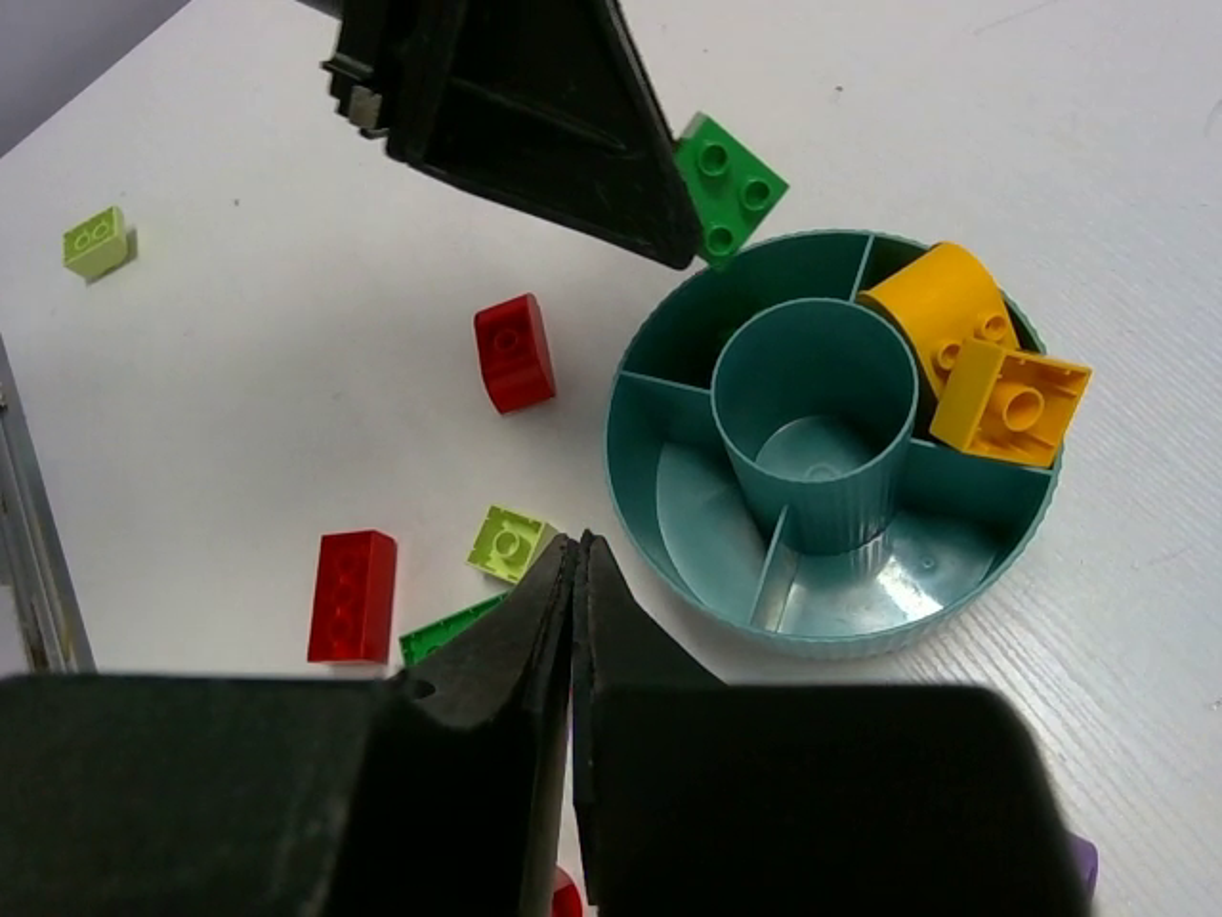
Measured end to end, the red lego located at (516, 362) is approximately 5.7cm.
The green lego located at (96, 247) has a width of 5.1cm.
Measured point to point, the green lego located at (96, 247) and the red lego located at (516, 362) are 36.0cm apart.
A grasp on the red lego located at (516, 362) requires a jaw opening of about 3.6cm.
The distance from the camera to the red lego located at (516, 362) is 38.4cm.
